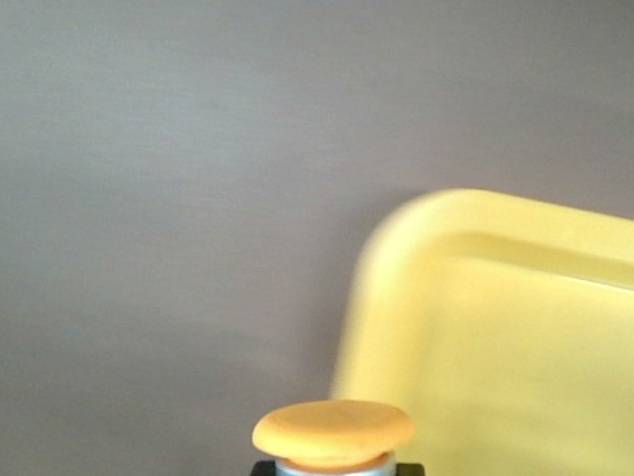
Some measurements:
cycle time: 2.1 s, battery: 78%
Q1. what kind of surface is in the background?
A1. it's a plain, smooth-looking grey surface.

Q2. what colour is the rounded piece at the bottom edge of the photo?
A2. it's orange.

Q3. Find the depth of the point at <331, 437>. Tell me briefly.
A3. Close to 14 cm.

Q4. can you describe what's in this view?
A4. a yellow tray-like object with a rounded corner sits at the lower right on a plain grey surface. at the bottom edge there's a rounded orange piece, with something pale and dark parts just below it. the picture is a bit blurry.

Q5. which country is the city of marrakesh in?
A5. morocco

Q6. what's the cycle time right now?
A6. the cycle time is 2.1 s.

